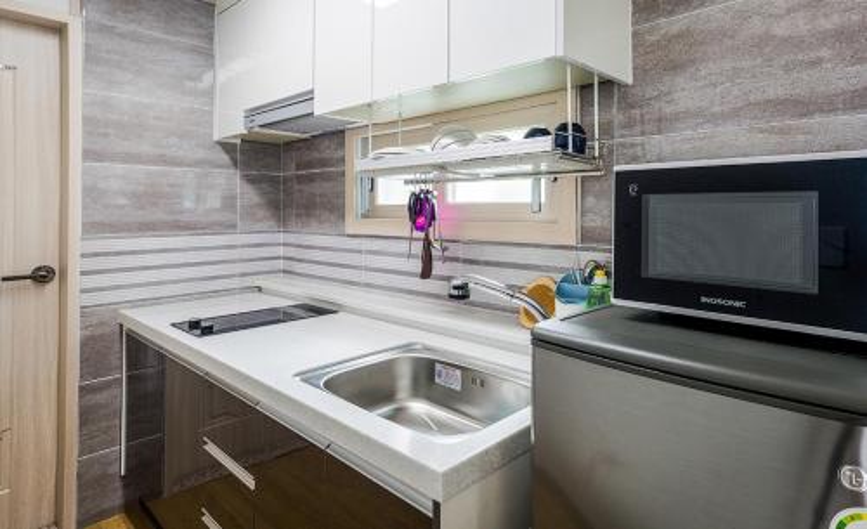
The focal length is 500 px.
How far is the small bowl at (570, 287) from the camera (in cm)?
132.5
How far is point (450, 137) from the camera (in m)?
1.47
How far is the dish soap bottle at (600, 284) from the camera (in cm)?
124.1
